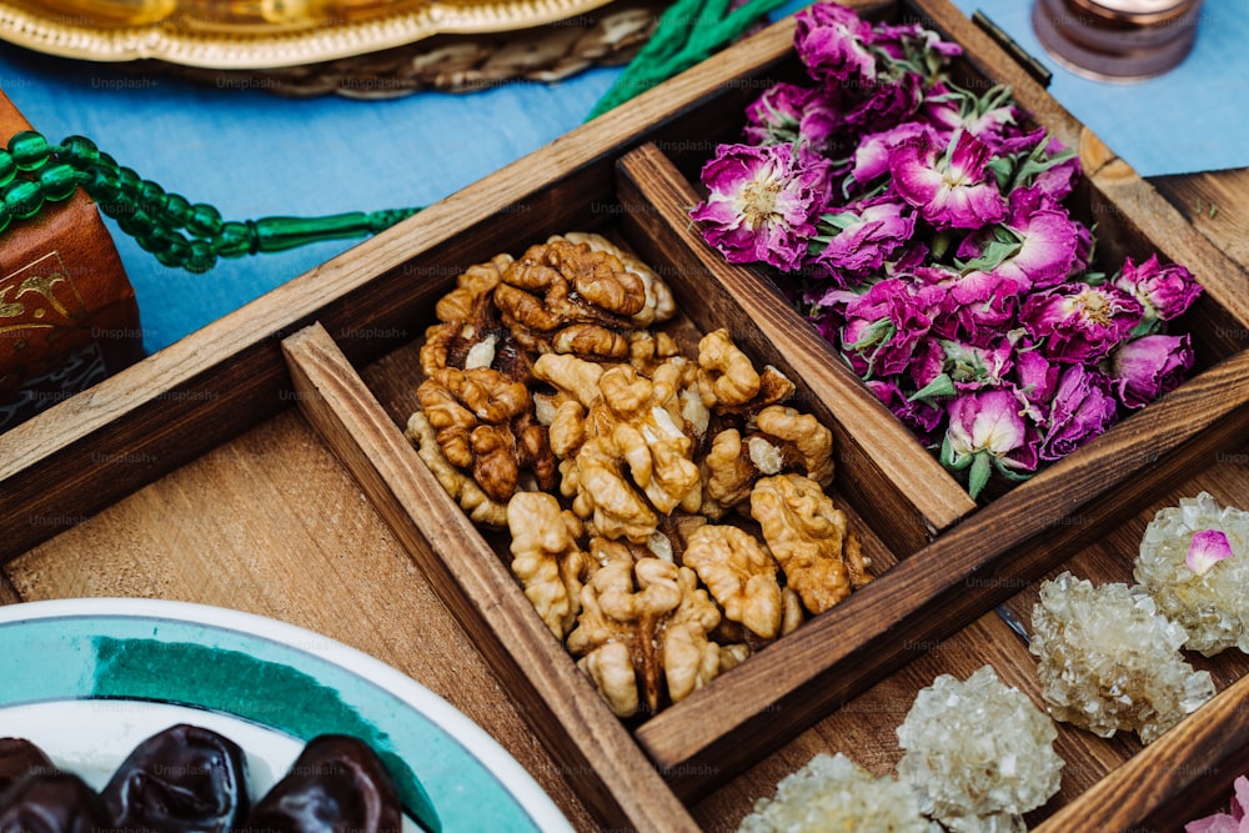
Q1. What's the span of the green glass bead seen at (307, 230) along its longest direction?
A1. My estimate is 2.8 cm.

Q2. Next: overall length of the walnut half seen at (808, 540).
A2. Estimated 3.2 cm.

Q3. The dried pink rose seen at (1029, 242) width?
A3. 2.9 cm or so.

